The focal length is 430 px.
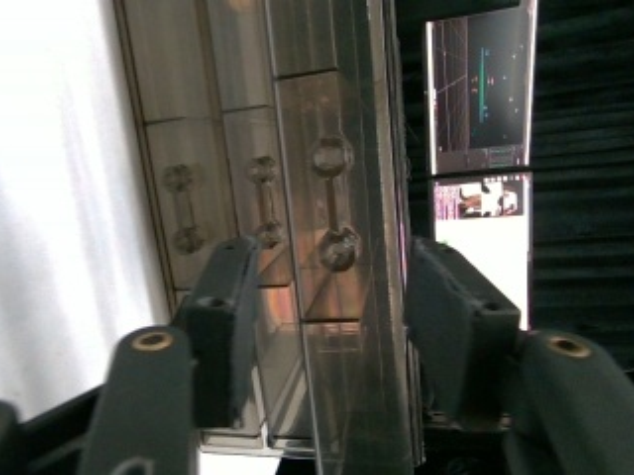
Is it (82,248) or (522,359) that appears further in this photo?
(82,248)

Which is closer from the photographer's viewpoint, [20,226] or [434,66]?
[20,226]

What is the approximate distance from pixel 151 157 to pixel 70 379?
0.088 metres

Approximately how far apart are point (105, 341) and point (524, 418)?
13.2 centimetres

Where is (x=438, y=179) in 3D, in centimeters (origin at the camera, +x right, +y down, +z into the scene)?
(44.9, -21.8, 162.9)

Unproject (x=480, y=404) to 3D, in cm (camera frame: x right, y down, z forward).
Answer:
(2.9, 3.0, 7.8)

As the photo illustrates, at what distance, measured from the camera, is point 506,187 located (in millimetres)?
1603

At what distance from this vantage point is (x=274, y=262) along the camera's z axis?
169mm

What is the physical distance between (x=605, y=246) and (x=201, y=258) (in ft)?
7.000

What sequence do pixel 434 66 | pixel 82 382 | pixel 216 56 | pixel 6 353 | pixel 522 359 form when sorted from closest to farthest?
pixel 522 359 → pixel 6 353 → pixel 82 382 → pixel 216 56 → pixel 434 66

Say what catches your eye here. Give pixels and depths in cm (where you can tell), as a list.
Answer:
- round-ended handle (331,198): 14.0 cm
- smoky clear drawer box (306,149)
- lit screen (478,90): 159.4 cm

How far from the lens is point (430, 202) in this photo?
164.9cm

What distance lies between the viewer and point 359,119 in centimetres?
14.2

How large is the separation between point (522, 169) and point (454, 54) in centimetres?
48.2

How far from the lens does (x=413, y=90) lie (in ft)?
5.371

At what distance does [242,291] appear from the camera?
8.0cm

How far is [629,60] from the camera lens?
180.0 centimetres

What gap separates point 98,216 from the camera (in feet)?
0.480
